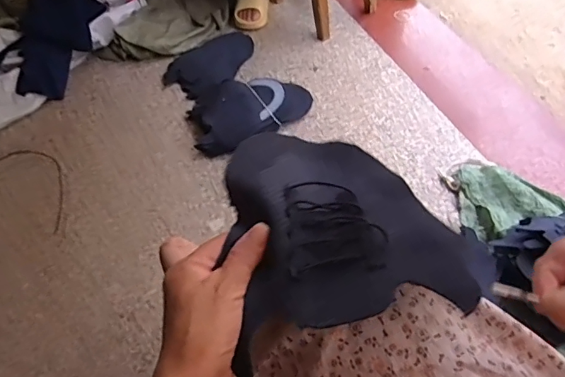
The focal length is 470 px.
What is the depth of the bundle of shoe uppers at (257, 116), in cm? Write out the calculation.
Endpoints: (195, 146), (309, 92)
Physical span ≈ 32.7 cm
Span in the image = √((309 − 195)² + (146 − 92)²) = 126 px
Distance = focal length × physical span / span in the image = 470 × 32.7 / 126 = 122.0 cm
